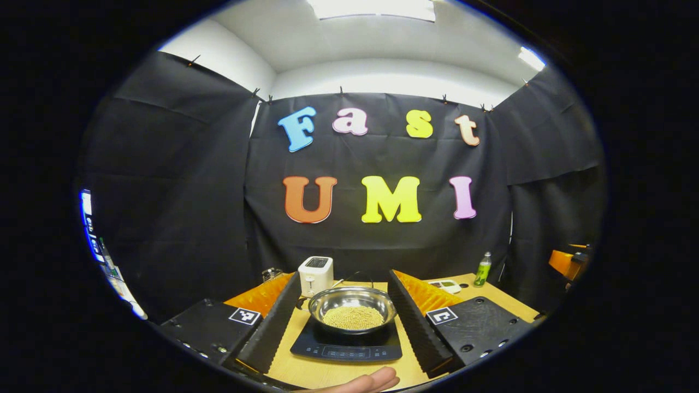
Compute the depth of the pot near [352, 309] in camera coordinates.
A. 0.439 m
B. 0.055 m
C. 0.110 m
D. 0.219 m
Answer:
A. 0.439 m
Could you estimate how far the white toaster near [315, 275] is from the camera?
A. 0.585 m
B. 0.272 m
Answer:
A. 0.585 m
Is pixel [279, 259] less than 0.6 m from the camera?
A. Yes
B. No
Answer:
B. No
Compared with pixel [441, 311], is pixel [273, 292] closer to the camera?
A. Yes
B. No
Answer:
B. No
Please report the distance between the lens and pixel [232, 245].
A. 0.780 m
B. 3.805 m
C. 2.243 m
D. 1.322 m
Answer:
A. 0.780 m
